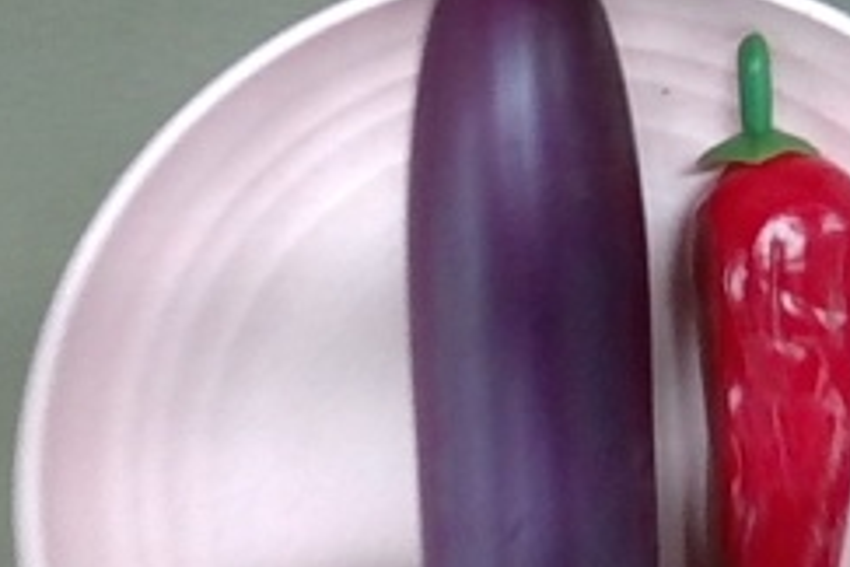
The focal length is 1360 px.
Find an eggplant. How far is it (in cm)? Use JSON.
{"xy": [529, 264], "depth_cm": 18.9}
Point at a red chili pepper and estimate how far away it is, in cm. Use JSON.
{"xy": [788, 246], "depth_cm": 21.9}
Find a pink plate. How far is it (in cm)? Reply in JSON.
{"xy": [211, 474], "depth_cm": 26.2}
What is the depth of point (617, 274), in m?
0.20
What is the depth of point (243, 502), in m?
0.26
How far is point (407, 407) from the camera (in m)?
0.26
